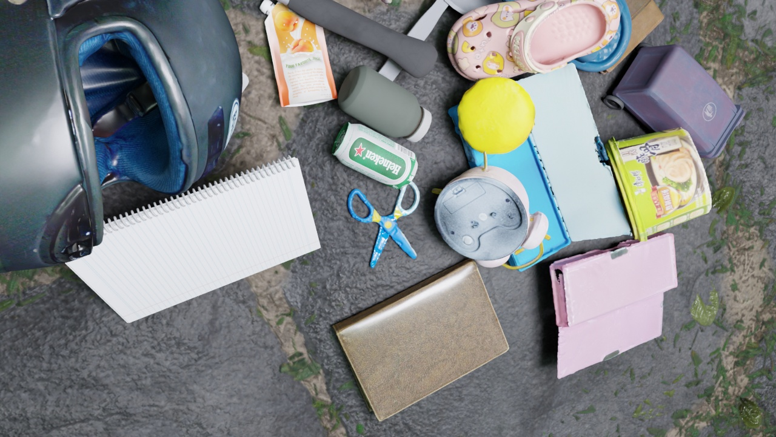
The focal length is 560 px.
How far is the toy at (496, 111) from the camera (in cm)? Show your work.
Endpoints: (458, 115), (535, 115)
True size ~ 9.3 cm
Size in the image = 535 - 458 = 77 px
Depth = focal length * true size / size in the image = 560 * 9.3 / 77 = 67.6 cm
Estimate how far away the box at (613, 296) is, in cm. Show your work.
Endpoints: (672, 234), (558, 378)
True size ~ 26.6 cm
Size in the image = sqrt((672 - 558)**2 + (378 - 234)**2) = 184 px
Depth = focal length * true size / size in the image = 560 * 26.6 / 184 = 81.0 cm
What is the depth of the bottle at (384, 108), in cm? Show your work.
Endpoints: (342, 81), (427, 130)
True size ~ 11.8 cm
Size in the image = sqrt((427 - 342)**2 + (130 - 81)**2) = 98 px
Depth = focal length * true size / size in the image = 560 * 11.8 / 98 = 67.4 cm
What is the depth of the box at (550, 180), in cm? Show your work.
Endpoints: (517, 80), (570, 243)
True size ~ 22.8 cm
Size in the image = sqrt((570 - 517)**2 + (243 - 80)**2) = 171 px
Depth = focal length * true size / size in the image = 560 * 22.8 / 171 = 74.7 cm
